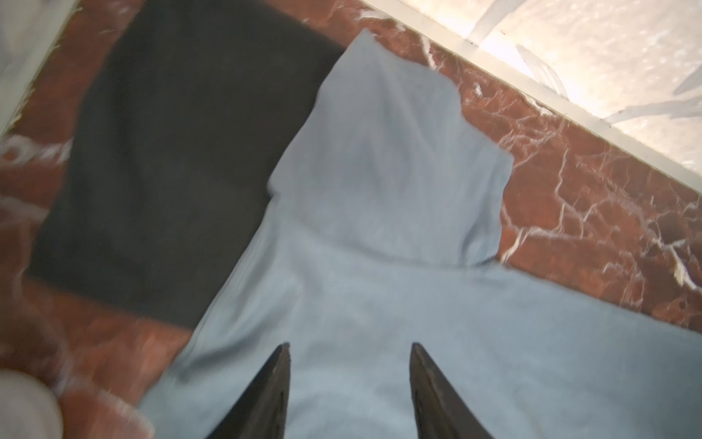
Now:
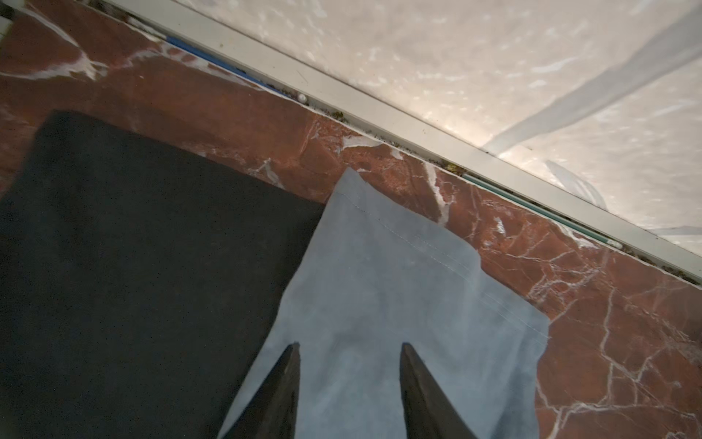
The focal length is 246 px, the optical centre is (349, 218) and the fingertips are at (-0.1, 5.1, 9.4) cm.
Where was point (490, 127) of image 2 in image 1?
[472, 12]
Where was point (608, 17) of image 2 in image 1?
out of view
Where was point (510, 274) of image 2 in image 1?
[485, 125]
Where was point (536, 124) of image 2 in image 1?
[505, 3]
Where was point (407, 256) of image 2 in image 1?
[405, 83]
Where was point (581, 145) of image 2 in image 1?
[539, 19]
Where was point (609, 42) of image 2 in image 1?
out of view
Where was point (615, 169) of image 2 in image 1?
[568, 44]
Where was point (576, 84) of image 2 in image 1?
out of view
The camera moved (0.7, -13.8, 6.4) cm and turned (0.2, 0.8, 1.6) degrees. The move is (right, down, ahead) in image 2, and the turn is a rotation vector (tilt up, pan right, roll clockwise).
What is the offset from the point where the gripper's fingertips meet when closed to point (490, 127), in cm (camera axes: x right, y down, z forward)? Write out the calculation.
In image 1: (472, 12)
Lens distortion: small, but non-square pixels can throw off triangulation
Depth by eye: about 19.6 cm
Right of the camera: about 11.3 cm
Down from the camera: about -6.8 cm
From the fingertips = (right, down, depth) - fingertips = (11.3, -6.8, 19.6) - (-0.1, 5.1, 9.4) = (11.4, -11.9, 10.2) cm
If I closed now, would that point be between the fingertips? no
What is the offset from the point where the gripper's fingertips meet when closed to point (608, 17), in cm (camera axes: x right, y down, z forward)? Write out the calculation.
In image 1: out of view, so can't triangulate
Depth by eye: about 11.0 cm
Right of the camera: about 11.6 cm
Down from the camera: about -8.4 cm
From the fingertips = (right, down, depth) - fingertips = (11.6, -8.4, 11.0) - (-0.1, 5.1, 9.4) = (11.7, -13.5, 1.6) cm
If I closed now, would that point be between the fingertips? no
